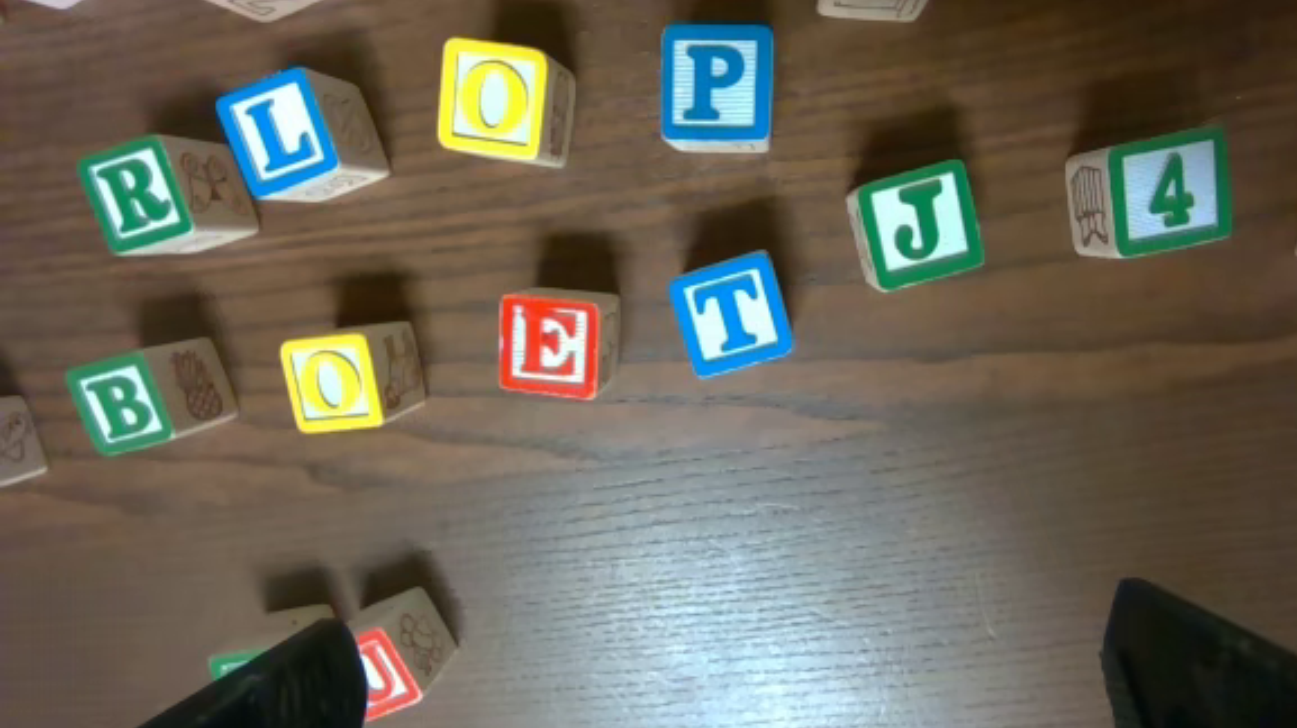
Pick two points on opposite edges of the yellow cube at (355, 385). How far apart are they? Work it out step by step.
Actual span: about 3.1 cm
Edges: (345, 330), (363, 427)
Span in the image = sqrt((363 - 345)^2 + (427 - 330)^2) = 99 px
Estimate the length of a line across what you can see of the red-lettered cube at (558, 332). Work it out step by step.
Actual span: about 3.2 cm
Edges: (555, 395), (561, 290)
Span in the image = sqrt((561 - 555)^2 + (395 - 290)^2) = 105 px
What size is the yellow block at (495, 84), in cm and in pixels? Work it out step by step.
Actual span: about 3.1 cm
Edges: (487, 157), (500, 43)
Span in the image = sqrt((500 - 487)^2 + (157 - 43)^2) = 115 px
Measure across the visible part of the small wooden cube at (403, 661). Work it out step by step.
Actual span: about 3.8 cm
Edges: (379, 602), (420, 702)
Span in the image = sqrt((420 - 379)^2 + (702 - 602)^2) = 108 px
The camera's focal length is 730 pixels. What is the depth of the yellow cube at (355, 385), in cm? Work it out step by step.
Distance = focal length * actual span / span in the image = 730 * 3.1 / 99 = 22.9 cm
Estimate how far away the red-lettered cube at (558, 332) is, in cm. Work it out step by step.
Distance = focal length * actual span / span in the image = 730 * 3.2 / 105 = 22.2 cm
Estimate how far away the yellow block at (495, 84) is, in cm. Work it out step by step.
Distance = focal length * actual span / span in the image = 730 * 3.1 / 115 = 19.7 cm
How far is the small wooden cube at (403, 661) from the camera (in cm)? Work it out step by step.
Distance = focal length * actual span / span in the image = 730 * 3.8 / 108 = 25.7 cm
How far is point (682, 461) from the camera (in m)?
0.253
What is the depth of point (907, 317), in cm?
23.6
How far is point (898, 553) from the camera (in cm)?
25.4
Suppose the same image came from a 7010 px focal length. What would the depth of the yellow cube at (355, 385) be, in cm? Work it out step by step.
Distance = focal length * actual span / span in the image = 7010 * 3.1 / 99 = 219.5 cm
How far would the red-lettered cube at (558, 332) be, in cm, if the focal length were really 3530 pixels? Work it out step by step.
Distance = focal length * actual span / span in the image = 3530 * 3.2 / 105 = 107.6 cm
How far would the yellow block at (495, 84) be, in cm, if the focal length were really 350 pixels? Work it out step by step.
Distance = focal length * actual span / span in the image = 350 * 3.1 / 115 = 9.4 cm
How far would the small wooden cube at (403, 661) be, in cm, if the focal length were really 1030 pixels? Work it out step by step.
Distance = focal length * actual span / span in the image = 1030 * 3.8 / 108 = 36.2 cm
